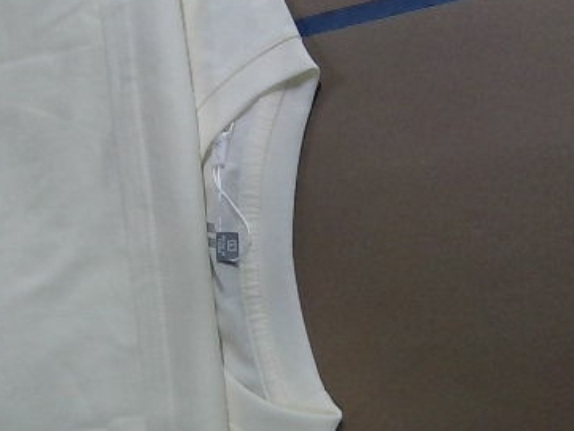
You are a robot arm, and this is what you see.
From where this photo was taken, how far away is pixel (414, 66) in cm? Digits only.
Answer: 34.5
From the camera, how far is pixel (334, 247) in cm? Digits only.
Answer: 34.4
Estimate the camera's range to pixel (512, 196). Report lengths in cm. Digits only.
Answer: 31.8
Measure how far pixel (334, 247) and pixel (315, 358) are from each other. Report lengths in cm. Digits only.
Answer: 5.3
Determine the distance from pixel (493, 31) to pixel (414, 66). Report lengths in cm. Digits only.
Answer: 3.8
